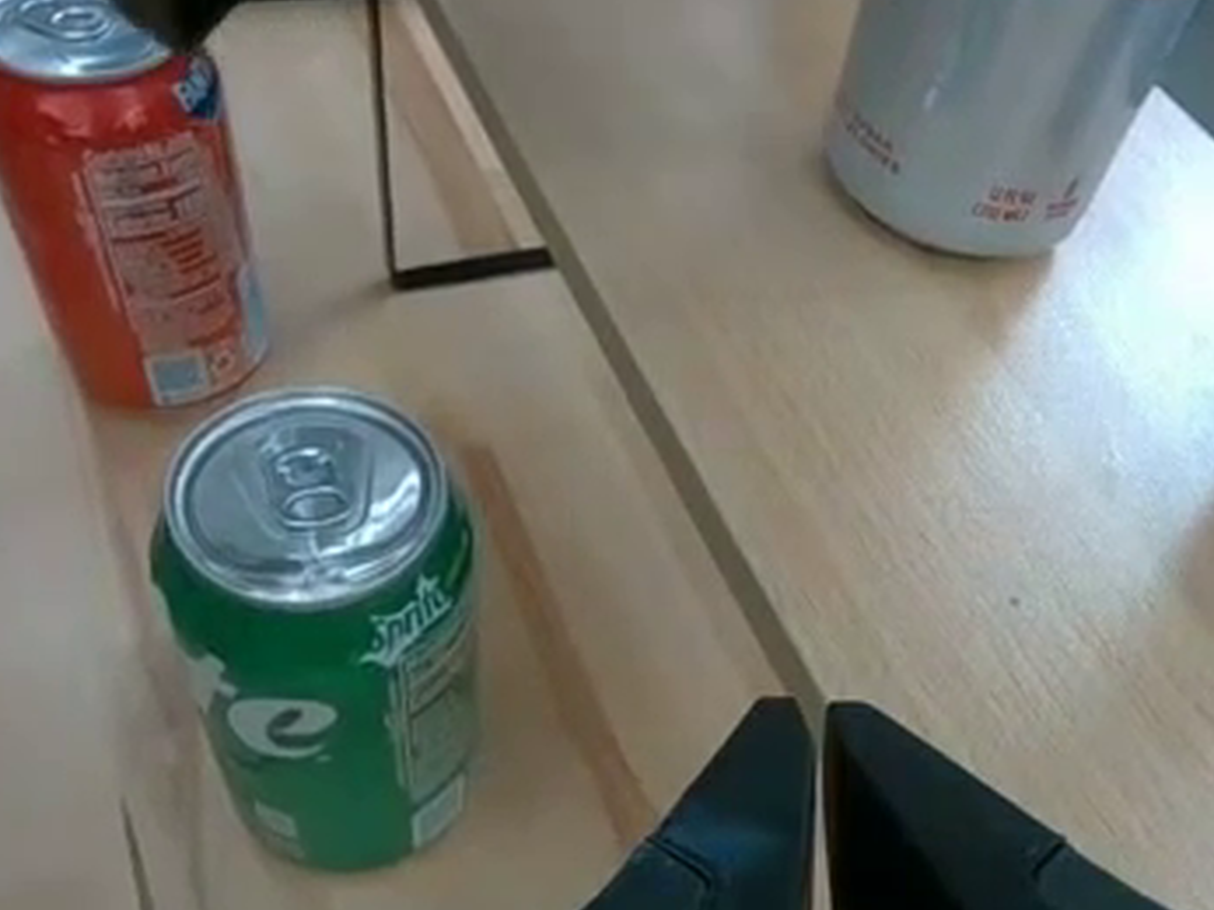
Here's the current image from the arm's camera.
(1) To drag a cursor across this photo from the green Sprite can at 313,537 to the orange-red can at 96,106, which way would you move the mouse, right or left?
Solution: left
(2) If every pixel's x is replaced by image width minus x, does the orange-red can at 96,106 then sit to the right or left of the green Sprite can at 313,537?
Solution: right
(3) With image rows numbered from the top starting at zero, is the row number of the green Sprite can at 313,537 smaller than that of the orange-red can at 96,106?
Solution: no
